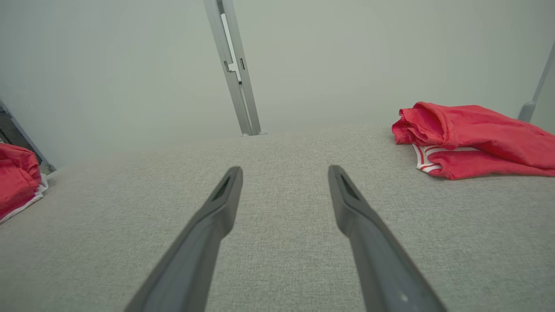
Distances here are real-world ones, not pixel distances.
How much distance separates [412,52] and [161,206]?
78.1cm

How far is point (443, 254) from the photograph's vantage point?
0.616 ft

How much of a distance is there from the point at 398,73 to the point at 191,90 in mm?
699

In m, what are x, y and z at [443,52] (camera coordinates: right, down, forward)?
(0.509, -0.317, 0.644)

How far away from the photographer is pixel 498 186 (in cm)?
24.3

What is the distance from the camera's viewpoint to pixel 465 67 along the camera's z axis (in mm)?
659

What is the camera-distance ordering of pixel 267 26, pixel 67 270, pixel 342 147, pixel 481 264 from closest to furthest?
pixel 481 264
pixel 67 270
pixel 342 147
pixel 267 26

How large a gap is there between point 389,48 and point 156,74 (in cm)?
77.0

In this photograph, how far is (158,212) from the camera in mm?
296

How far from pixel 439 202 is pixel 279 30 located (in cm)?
62.0

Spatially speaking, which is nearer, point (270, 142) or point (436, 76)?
point (270, 142)

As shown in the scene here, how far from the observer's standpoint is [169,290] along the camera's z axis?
0.053 metres

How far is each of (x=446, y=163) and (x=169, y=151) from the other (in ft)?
1.649

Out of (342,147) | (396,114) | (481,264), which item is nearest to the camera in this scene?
(481,264)

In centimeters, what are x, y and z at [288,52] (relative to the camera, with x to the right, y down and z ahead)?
(3.6, -32.3, 67.5)

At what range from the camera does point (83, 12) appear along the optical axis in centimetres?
65.2

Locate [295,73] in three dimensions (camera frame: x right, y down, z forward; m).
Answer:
(0.057, -0.268, 0.707)

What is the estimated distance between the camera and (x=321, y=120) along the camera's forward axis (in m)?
0.781

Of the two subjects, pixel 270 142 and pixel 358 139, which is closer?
pixel 358 139

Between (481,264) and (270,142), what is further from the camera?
(270,142)

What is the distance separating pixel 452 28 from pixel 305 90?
463mm

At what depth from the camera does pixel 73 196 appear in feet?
1.245

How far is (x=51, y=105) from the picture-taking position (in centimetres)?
82.4
